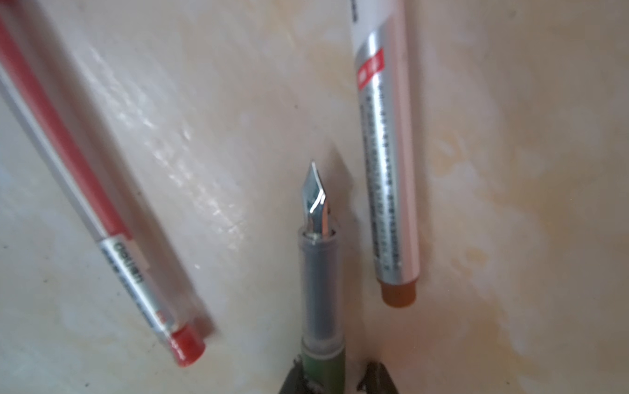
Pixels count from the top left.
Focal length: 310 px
**Distance from camera: which is greater, the spot at [180, 372] or the white-and-brown pen at [383, 128]?
A: the spot at [180, 372]
B: the white-and-brown pen at [383, 128]**
A

**What's the range from the camera to the red pen at [76, 154]?
A: 1.6 inches
B: 2.9 inches**
B

**Depth reading at the dark green pen at [321, 275]?
A: 1.6 inches
B: 3.0 inches**
B

**Say the depth of the spot at [164, 57].
A: 2.7 inches
B: 4.1 inches
C: 6.0 inches**
A

**From where this photo was taken, how far away is the spot at [357, 124]?
A: 5.3 inches
B: 1.5 inches
C: 2.8 inches
D: 0.8 inches**
C

